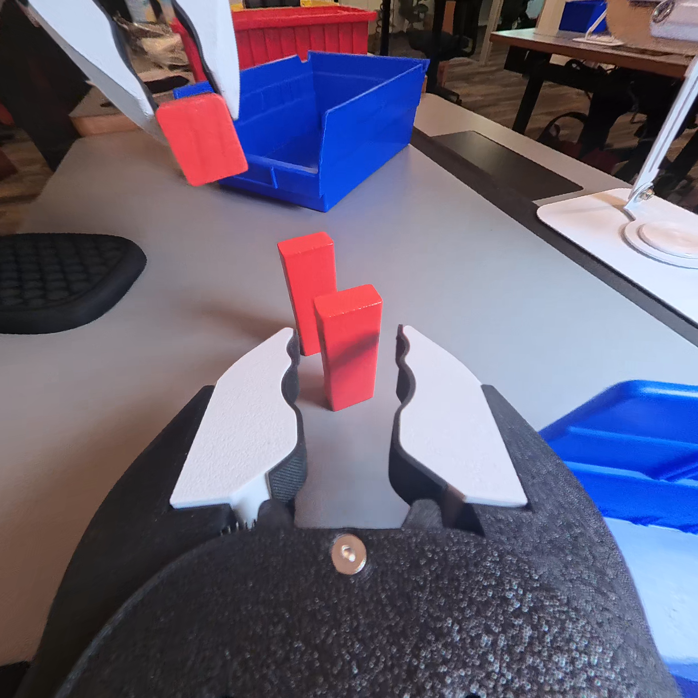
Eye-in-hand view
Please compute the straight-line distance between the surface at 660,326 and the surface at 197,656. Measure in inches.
about 13.5 in
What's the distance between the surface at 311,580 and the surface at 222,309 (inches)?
about 9.9 in
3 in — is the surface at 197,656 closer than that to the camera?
yes
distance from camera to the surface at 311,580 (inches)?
about 1.8 in
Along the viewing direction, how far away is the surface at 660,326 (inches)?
about 9.4 in
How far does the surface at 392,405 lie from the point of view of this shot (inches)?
about 7.9 in
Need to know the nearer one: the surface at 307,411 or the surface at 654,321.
the surface at 307,411
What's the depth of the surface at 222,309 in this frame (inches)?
about 10.3 in
